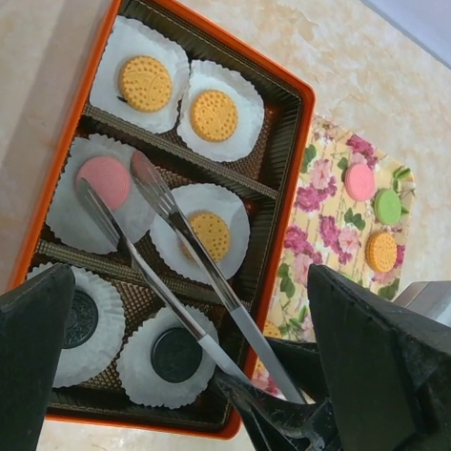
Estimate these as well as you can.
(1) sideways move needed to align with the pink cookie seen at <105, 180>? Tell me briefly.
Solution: Looks like 2.7 in left.
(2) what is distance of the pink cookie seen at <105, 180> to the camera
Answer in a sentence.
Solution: The pink cookie seen at <105, 180> sits about 13.3 in away.
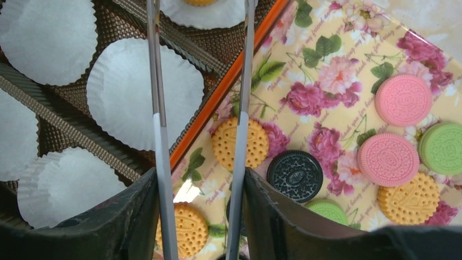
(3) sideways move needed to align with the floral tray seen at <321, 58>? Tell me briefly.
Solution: Looks like 4.0 in right.
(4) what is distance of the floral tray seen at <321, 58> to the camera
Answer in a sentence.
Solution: The floral tray seen at <321, 58> sits about 8.9 in away.
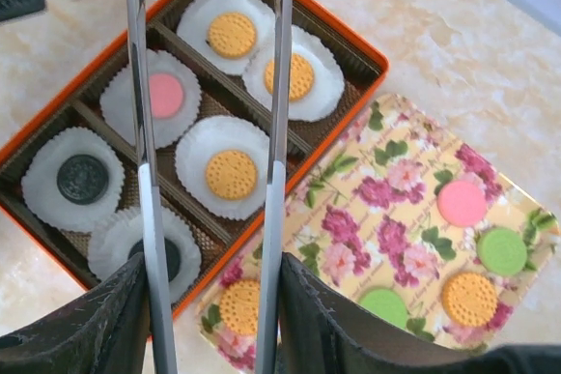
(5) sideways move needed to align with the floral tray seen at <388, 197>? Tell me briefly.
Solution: Looks like 6.2 in right.
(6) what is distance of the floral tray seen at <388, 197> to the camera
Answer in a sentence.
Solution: The floral tray seen at <388, 197> sits about 15.6 in away.
